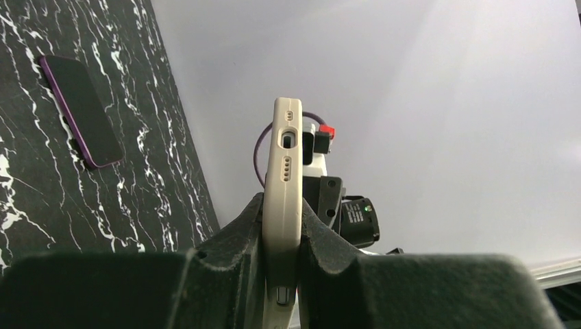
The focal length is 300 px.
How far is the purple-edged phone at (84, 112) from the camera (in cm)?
36.5
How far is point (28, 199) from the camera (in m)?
0.283
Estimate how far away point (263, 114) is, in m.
0.774
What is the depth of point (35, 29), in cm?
35.1
